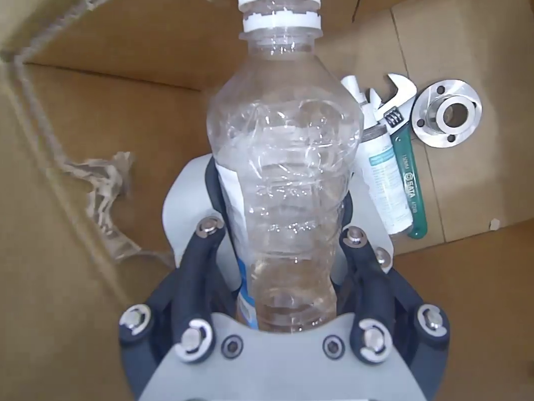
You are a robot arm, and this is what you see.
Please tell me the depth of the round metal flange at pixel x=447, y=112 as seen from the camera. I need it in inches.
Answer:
7.9 inches
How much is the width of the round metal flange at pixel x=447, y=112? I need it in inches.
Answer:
2.4 inches
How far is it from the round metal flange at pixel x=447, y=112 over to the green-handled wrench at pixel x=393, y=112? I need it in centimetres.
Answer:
4.4 centimetres
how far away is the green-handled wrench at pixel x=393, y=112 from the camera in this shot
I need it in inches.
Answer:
8.2 inches
